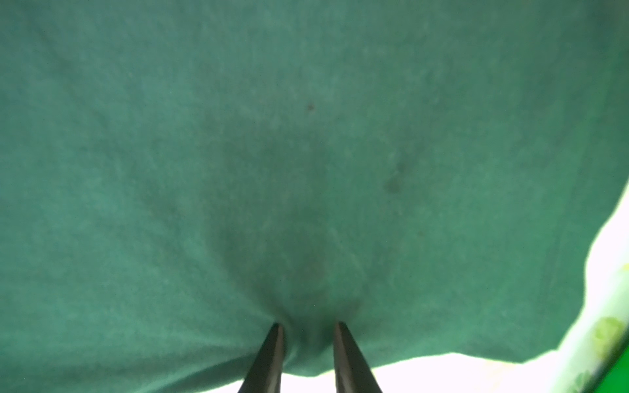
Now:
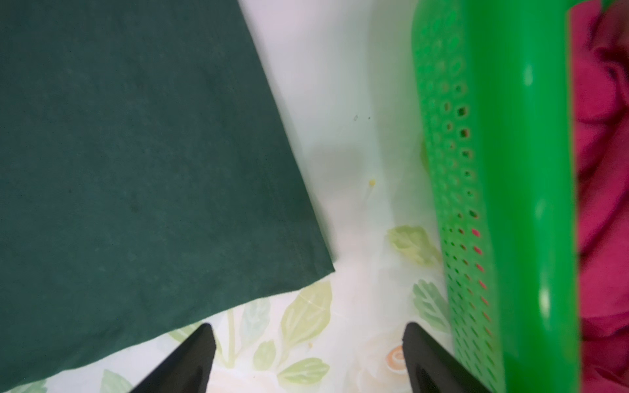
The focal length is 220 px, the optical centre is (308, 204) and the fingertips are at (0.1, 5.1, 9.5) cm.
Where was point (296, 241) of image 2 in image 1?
[549, 308]
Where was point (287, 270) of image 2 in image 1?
[518, 336]
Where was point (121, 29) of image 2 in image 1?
out of view
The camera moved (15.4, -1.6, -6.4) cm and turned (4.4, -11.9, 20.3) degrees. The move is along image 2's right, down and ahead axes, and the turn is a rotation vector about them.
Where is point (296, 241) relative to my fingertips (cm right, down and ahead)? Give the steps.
In image 1: (549, 308)
Lens distortion: small
With the camera's turn undone = (549, 308) rotated by (-4.4, 11.9, -20.3) degrees = (731, 233)
Parallax in x = 731 - 296 = 435 px
Pixels from centre = 731 - 308 = 423 px
Depth = (focal length × move right - pixels from centre × move ahead) / parallax = (220 × 15.4 - 423 × (-6.4)) / 435 = (3388 - (-2707.2)) / 435 = 6095.2 / 435 = 14.0 cm
Right of the camera ≈ -0.8 cm
Down from the camera ≈ 2.2 cm
Offset = (right, down, depth) - fingertips = (-0.8, 2.2, 14.0) - (0.1, 5.1, 9.5) = (-0.9, -2.9, 4.5) cm
Between the fingers? no
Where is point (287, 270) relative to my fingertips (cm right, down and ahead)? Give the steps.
In image 1: (518, 336)
Lens distortion: small
With the camera's turn undone = (518, 336) rotated by (-4.4, 11.9, -20.3) degrees = (698, 283)
Parallax in x = 698 - 287 = 411 px
Pixels from centre = 698 - 308 = 390 px
Depth = (focal length × move right - pixels from centre × move ahead) / parallax = (220 × 15.4 - 390 × (-6.4)) / 411 = (3388 - (-2496)) / 411 = 5884 / 411 = 14.3 cm
Right of the camera ≈ -1.4 cm
Down from the camera ≈ 4.0 cm
Offset = (right, down, depth) - fingertips = (-1.4, 4.0, 14.3) - (0.1, 5.1, 9.5) = (-1.5, -1.1, 4.8) cm
Between the fingers? no
